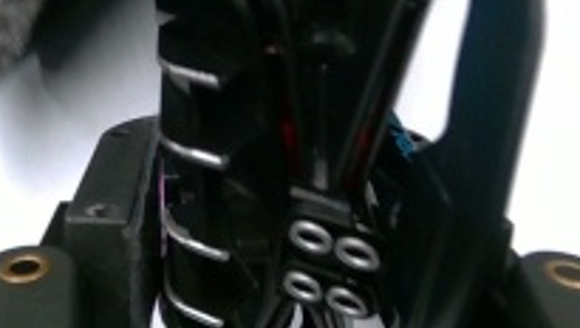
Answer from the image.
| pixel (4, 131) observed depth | 16.6 cm |
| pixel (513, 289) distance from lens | 7.4 cm |
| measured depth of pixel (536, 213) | 16.5 cm |
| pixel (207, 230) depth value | 7.7 cm |
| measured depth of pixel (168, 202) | 7.7 cm |
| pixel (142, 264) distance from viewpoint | 7.5 cm |
